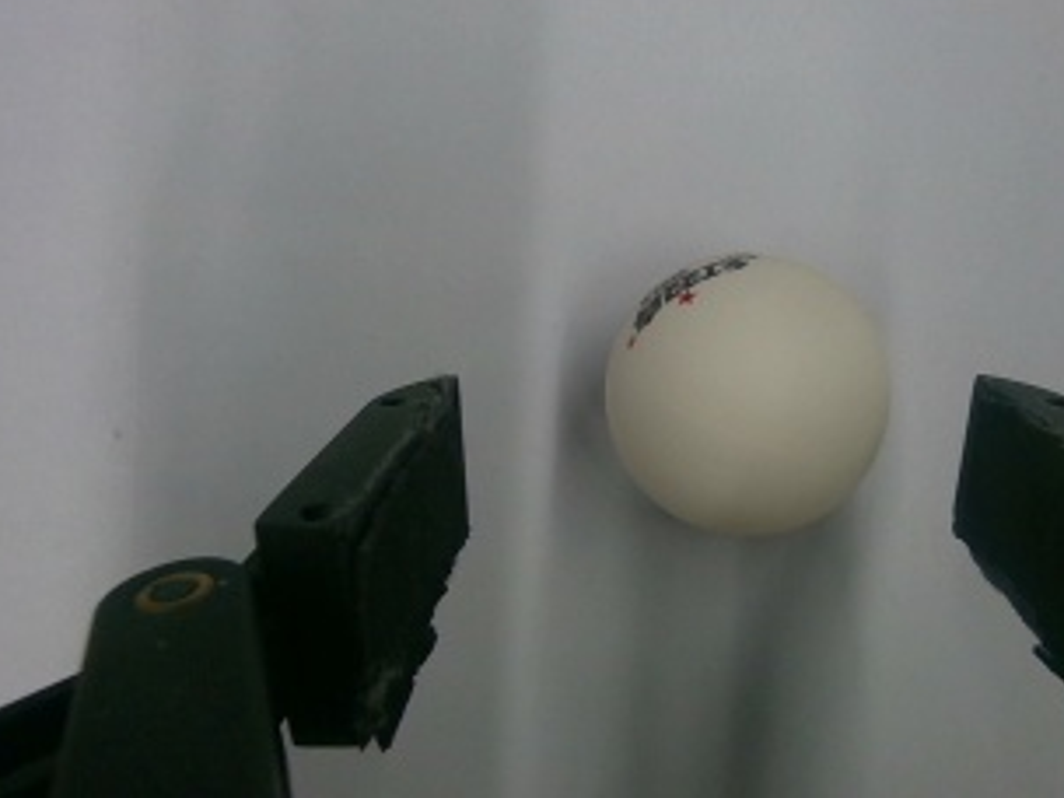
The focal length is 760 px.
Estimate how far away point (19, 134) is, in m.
0.136
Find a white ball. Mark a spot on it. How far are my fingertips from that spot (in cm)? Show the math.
Where the fingertips would meet: pixel (716, 421), depth: about 11.2 cm
White ball: pixel (747, 390), depth: about 9.3 cm
Ahead = object depth - fingertip depth = 9.3 - 11.2 = -1.9 cm
Right of the fingertips: about 0.2 cm
Down from the fingertips: about -0.5 cm
Straight-line distance = sqrt(ahead^2 + right^2 + down^2) = sqrt((-1.9)^2 + 0.2^2 + (-0.5)^2) = 2.0 cm
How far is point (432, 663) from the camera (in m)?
0.130
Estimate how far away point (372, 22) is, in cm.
13.4
